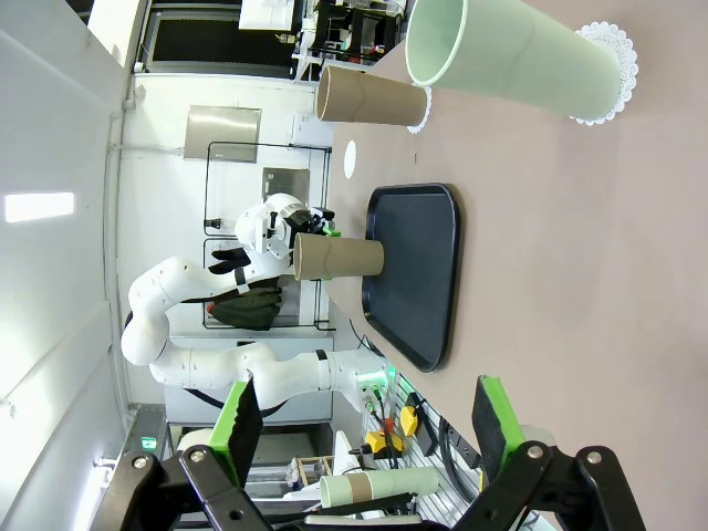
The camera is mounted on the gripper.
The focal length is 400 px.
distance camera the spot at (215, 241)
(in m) 4.2
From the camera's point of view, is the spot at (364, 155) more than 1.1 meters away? no
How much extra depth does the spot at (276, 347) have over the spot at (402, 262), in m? 3.6
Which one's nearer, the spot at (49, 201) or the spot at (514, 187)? spot at (514, 187)
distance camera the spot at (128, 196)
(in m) 3.8
